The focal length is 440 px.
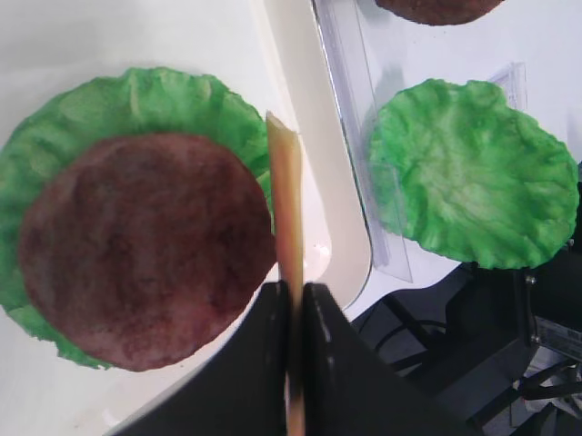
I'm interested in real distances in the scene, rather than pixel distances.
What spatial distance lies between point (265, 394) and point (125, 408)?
175mm

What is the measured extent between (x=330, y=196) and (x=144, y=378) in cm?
13.0

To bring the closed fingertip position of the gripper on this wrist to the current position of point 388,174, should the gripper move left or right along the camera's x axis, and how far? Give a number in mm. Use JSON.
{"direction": "right", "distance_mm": 53}

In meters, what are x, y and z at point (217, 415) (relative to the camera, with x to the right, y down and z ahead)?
(-0.010, 0.030, 0.062)

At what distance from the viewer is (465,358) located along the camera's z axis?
408mm

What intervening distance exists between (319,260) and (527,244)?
0.365 feet

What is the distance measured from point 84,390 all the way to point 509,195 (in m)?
0.223

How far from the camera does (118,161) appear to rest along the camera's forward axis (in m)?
0.143

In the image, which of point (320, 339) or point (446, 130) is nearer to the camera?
point (320, 339)

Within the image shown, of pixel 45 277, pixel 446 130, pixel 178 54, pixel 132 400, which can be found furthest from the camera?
pixel 446 130

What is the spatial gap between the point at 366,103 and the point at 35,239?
17.6cm

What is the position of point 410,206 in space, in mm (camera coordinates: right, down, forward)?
(74, 5, 277)

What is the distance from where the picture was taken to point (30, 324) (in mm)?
158

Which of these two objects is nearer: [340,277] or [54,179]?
[54,179]

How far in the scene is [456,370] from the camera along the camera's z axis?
40.2 centimetres

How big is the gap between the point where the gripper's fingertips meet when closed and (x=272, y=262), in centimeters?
6.2

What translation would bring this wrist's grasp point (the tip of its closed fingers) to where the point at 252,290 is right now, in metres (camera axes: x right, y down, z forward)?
(-0.017, 0.009, 0.059)

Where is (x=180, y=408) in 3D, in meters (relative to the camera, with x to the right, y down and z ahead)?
(-0.016, 0.030, 0.064)

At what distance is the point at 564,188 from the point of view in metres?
0.209

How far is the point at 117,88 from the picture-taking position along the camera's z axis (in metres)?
0.156

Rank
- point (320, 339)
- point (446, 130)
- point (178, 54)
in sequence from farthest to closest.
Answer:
point (446, 130), point (178, 54), point (320, 339)

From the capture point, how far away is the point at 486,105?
0.707 feet

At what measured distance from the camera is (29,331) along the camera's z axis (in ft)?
0.524

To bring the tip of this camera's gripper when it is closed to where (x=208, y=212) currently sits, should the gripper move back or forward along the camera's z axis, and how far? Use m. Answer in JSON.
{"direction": "forward", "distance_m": 0.041}

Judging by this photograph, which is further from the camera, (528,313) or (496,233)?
(528,313)

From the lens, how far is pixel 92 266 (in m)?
0.145

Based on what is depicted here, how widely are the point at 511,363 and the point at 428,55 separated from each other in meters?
0.302
